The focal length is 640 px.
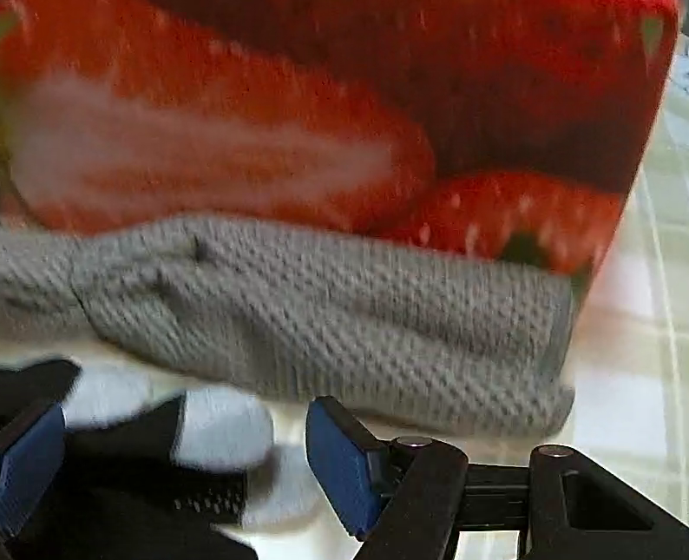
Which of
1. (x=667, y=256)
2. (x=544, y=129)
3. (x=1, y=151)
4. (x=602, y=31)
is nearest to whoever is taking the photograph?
(x=602, y=31)

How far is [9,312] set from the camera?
0.20 metres

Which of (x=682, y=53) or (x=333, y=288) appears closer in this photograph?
(x=333, y=288)

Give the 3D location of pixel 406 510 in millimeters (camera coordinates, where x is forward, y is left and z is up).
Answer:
(78, -9, -29)

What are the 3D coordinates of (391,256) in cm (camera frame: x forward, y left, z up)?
(19.2, -1.4, 0.7)

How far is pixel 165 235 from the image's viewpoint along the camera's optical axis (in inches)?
7.60

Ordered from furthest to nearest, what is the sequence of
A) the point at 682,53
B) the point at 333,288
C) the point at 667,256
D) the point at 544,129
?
the point at 682,53
the point at 667,256
the point at 333,288
the point at 544,129

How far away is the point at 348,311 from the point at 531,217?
0.06m

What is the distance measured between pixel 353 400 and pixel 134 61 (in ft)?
0.38

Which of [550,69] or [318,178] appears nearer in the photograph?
[550,69]

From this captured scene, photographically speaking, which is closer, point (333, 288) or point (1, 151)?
point (333, 288)

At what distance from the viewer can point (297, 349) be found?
0.593 ft

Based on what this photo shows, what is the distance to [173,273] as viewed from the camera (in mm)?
188

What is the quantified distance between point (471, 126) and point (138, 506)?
0.449 feet

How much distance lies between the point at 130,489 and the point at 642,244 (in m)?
0.23

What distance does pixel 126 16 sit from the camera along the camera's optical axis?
0.17 metres

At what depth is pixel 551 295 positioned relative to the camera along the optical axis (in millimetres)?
190

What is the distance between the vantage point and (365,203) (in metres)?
0.20

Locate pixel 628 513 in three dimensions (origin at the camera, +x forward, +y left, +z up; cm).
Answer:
(7.8, -4.0, -3.1)

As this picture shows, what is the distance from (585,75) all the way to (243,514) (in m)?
0.15

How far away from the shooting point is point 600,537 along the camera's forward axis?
0.07 meters

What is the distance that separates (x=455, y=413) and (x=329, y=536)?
50 mm

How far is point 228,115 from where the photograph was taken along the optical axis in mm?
184
